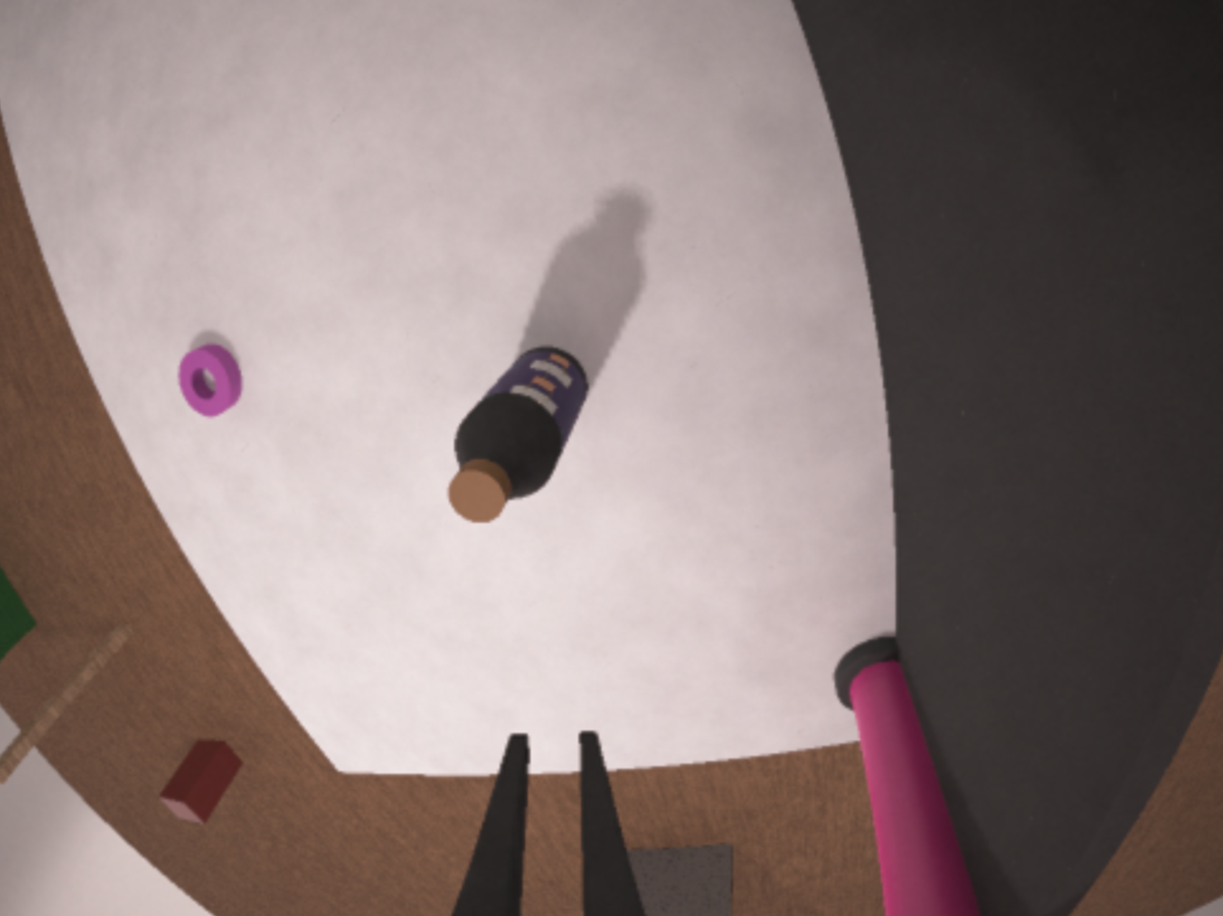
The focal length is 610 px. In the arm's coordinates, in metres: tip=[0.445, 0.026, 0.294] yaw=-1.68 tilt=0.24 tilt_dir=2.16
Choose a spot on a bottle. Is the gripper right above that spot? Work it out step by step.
Bottle: at (516, 432)
Where the gripper would land: (648, 342)
Offset right in the picture: about -0.062 m
Offset up in the picture: about -0.015 m
Picture right, in the arm's axes = (cos(yaw), sin(yaw)) = (cos(-1.68), sin(-1.68)) = (-0.109, -0.994)
Picture up, in the arm's axes = (-sin(yaw), cos(yaw)) = (0.994, -0.109)
Move = offset right * picture right + offset up * picture up = -0.062 * (-0.109, -0.994) + (-0.015) * (0.994, -0.109) = (-0.008, 0.063) m
New position = tip + move = (0.445, 0.026) + (-0.008, 0.063) = (0.437, 0.089) m
Length of the move = sqrt((-0.008)^2 + 0.063^2) = 0.064 m
Lined up (within 0.02 m)? 0.064 >= 0.02, so no
